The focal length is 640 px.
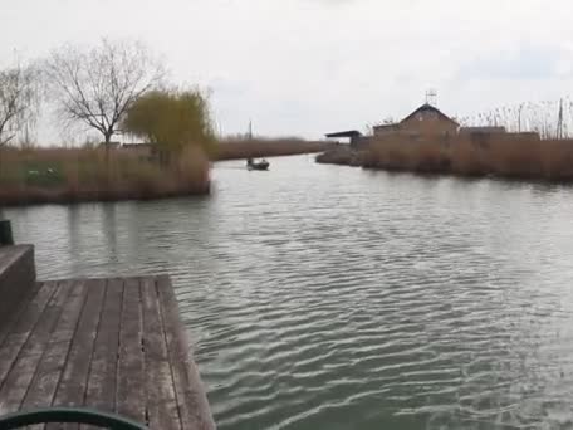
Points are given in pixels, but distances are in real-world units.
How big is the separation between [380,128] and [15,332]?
4420 cm

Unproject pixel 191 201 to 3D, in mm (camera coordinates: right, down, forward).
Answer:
(-3000, -418, 20354)

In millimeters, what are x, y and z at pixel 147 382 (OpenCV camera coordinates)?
(-679, 822, 3156)

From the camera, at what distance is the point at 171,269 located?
349 inches

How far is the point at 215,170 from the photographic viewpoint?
141 feet

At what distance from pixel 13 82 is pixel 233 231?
48.7 feet

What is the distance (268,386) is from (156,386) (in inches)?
56.8

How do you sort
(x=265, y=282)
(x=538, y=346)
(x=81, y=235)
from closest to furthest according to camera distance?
(x=538, y=346) < (x=265, y=282) < (x=81, y=235)

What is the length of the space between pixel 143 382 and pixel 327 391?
154cm

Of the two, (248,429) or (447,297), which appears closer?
(248,429)

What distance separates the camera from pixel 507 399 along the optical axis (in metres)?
4.06

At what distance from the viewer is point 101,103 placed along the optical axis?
26520mm

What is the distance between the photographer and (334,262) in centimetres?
895

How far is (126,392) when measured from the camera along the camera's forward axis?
9.87 feet

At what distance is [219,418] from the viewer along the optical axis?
3.91m

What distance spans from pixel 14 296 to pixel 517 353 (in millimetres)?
3808

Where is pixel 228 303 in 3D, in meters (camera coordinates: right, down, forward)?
(-0.61, 0.93, 6.73)

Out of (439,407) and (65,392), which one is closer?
(65,392)

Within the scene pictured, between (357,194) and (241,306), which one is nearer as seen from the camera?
(241,306)

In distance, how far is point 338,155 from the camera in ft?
171

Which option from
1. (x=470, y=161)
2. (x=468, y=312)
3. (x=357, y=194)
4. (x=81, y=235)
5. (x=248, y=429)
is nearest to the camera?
(x=248, y=429)

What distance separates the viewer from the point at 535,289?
6.95 meters

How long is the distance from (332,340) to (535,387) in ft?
5.69
